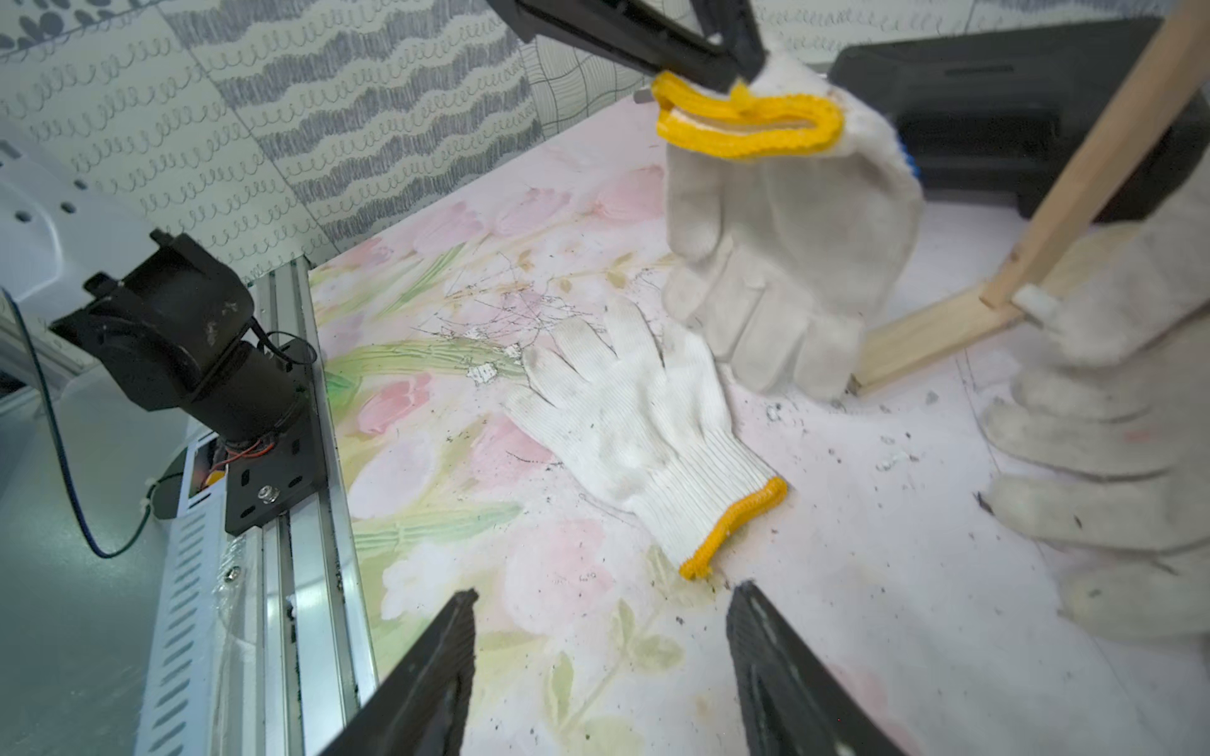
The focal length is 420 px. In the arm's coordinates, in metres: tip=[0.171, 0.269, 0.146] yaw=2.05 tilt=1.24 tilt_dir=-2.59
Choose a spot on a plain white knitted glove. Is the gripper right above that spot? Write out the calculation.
Plain white knitted glove: at (628, 419)
Going straight down, the gripper lands at: (658, 711)
Error right in the image ~ -0.006 m
Error up in the image ~ 0.145 m
Image right, in the arm's axes = (cos(yaw), sin(yaw)) = (cos(2.05), sin(2.05)) = (-0.461, 0.887)
Image up, in the arm's axes = (-sin(yaw), cos(yaw)) = (-0.887, -0.461)
Move = error right * image right + error up * image up = -0.006 * (-0.461, 0.887) + 0.145 * (-0.887, -0.461) = (-0.126, -0.072) m
New position = tip + move = (0.171, 0.269) + (-0.126, -0.072) = (0.045, 0.197) m
Length of the move = sqrt((-0.126)**2 + (-0.072)**2) = 0.145 m
Lined up (within 0.02 m)? 0.145 >= 0.02, so no
